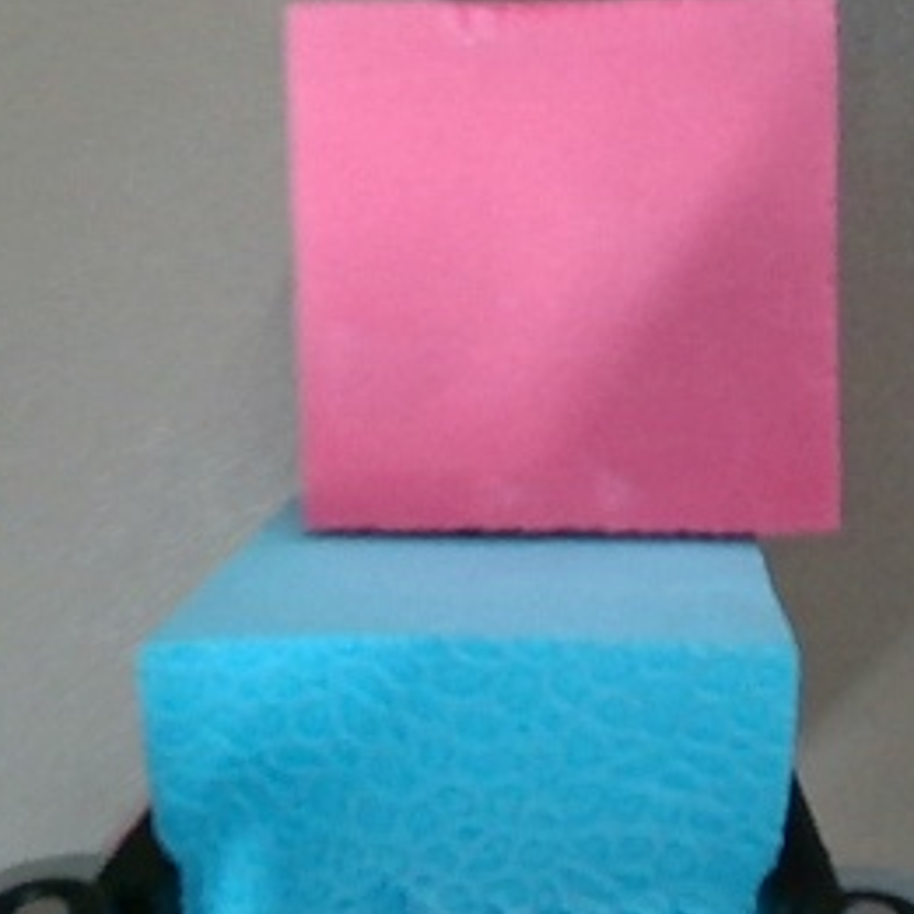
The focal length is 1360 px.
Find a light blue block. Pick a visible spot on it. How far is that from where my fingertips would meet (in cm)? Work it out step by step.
Where the fingertips would meet: at (493, 836), depth ≈ 16.4 cm
Light blue block: at (471, 779), depth ≈ 12.4 cm
Ahead = object depth - fingertip depth = 12.4 - 16.4 = -4.0 cm
Right of the fingertips ≈ 0.1 cm
Down from the fingertips ≈ -2.1 cm
Straight-line distance = √(ahead² + right² + down²) = √((-4.0)² + 0.1² + (-2.1)²) = 4.5 cm
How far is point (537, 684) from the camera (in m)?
0.123
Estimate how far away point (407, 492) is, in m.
0.151
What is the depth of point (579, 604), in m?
0.132
